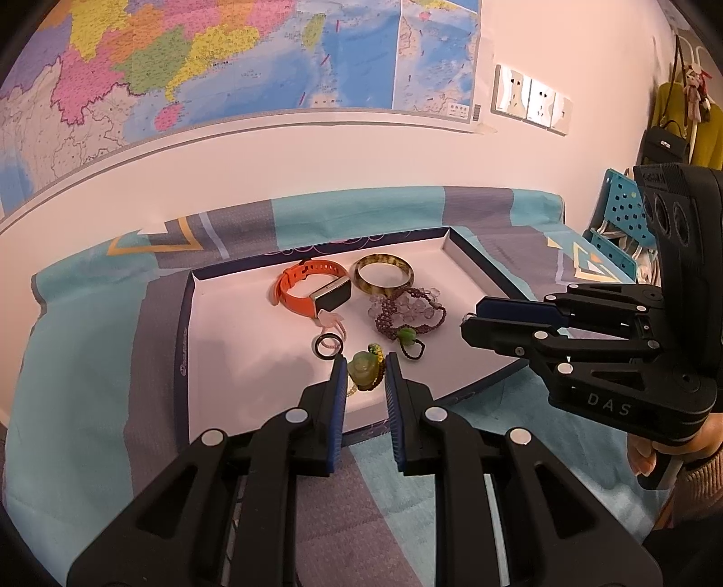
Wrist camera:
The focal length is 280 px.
How far from the camera would you say the orange watch is?
(A) 0.409 m
(B) 0.235 m
(B)
How wide should I open the fingers to get around the orange watch?
(A) 0.069 m
(B) 0.126 m
(C) 0.233 m
(D) 0.428 m
(A)
